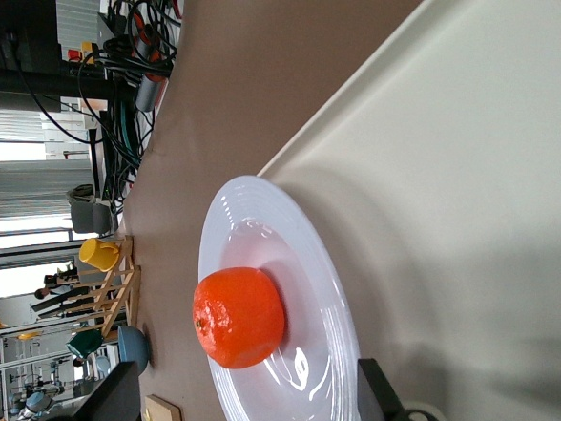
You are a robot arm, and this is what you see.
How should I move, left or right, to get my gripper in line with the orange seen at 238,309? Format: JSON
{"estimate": "left"}
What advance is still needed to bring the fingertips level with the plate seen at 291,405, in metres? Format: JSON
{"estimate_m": 0.110}
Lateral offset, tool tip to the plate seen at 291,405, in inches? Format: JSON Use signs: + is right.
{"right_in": 1.0}
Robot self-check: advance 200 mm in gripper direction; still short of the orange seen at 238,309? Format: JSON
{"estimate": false}
